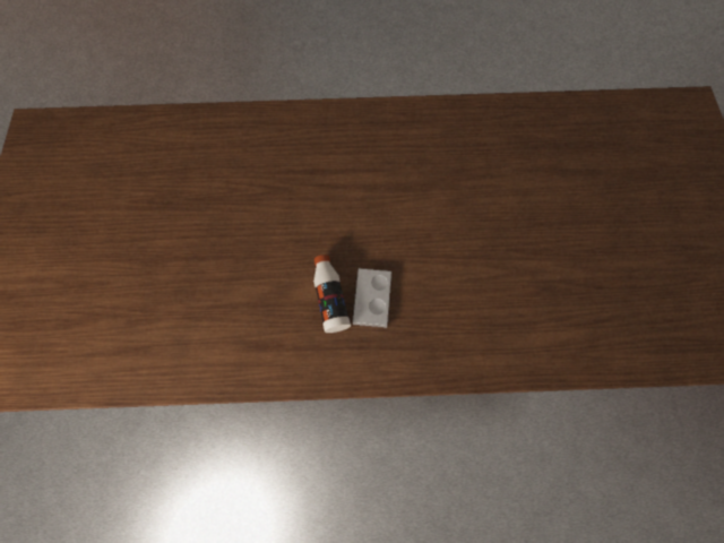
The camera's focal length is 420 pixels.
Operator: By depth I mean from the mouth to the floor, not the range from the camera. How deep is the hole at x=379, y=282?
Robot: Around 7 mm
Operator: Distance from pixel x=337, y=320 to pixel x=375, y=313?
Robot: Around 82 mm
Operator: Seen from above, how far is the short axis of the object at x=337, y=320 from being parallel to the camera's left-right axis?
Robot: Around 13°
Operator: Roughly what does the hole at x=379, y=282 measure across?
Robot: Around 32 mm
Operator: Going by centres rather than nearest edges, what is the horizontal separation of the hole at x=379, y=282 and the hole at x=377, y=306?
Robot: Around 48 mm
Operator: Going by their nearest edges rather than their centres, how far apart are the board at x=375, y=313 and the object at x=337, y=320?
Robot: Around 7 mm
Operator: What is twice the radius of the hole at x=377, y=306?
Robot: Around 32 mm
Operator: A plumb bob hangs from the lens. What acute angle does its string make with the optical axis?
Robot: Around 19°
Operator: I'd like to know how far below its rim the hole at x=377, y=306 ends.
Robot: Around 8 mm
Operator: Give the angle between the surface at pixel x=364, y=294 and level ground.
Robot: Around 1°
